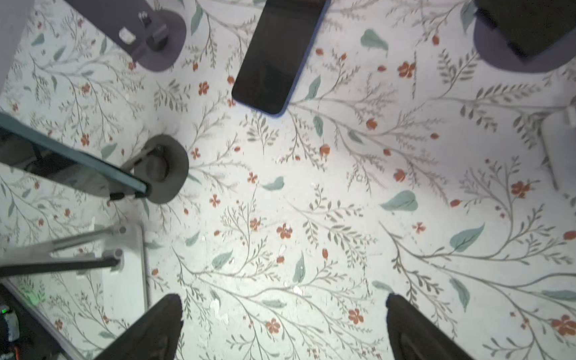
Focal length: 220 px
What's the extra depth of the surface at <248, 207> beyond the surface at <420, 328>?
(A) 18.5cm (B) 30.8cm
A
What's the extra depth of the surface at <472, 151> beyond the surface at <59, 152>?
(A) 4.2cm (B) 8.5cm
A
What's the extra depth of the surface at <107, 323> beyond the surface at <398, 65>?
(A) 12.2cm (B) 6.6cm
B
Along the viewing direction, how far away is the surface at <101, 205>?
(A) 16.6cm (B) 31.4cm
B
